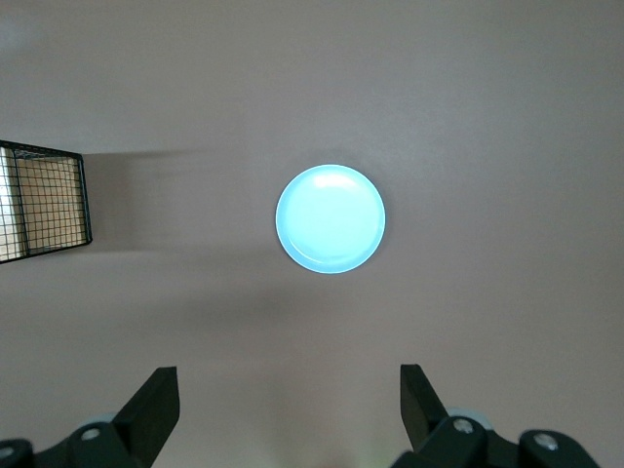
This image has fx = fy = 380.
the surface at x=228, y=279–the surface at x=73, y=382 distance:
37 centimetres
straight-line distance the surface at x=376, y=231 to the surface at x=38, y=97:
63 centimetres
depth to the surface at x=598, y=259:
65 centimetres
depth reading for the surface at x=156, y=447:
13 centimetres
